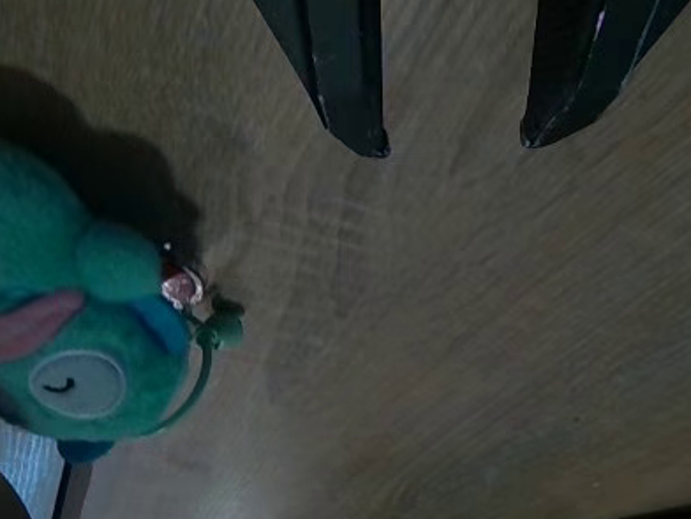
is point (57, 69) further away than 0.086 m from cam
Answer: Yes
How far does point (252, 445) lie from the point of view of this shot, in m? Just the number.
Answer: 0.321
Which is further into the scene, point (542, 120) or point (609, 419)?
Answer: point (609, 419)
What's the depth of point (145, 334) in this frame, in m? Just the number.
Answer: 0.181
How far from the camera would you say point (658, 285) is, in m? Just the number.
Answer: 0.209
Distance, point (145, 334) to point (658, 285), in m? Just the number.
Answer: 0.148
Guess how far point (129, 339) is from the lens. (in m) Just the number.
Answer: 0.179
